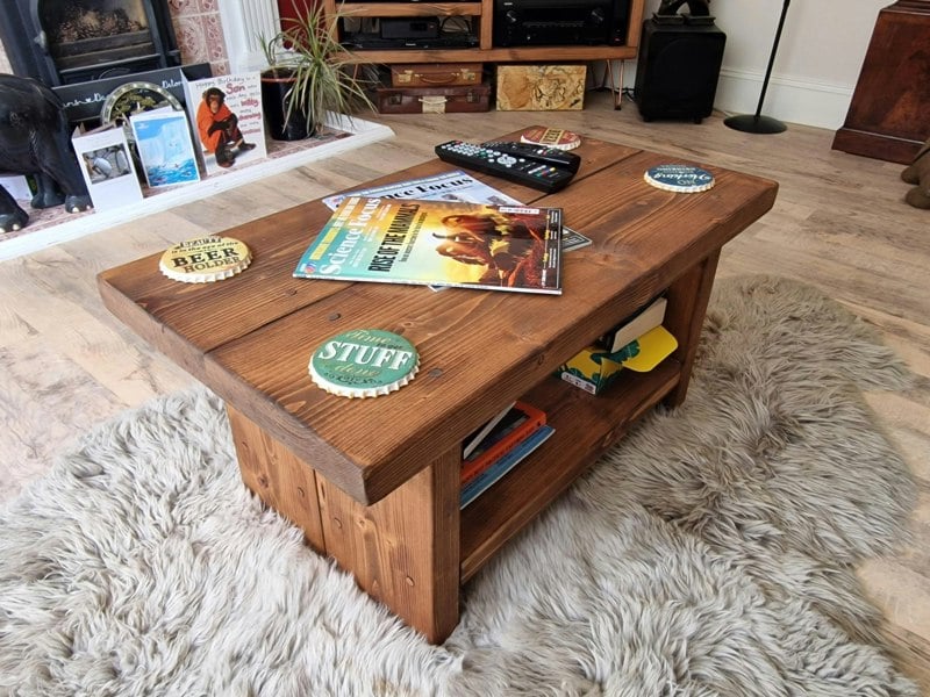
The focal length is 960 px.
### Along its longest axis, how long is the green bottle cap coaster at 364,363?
About 11 centimetres.

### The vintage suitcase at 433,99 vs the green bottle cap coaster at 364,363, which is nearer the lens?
The green bottle cap coaster.

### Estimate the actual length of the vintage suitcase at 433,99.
About 33 centimetres.

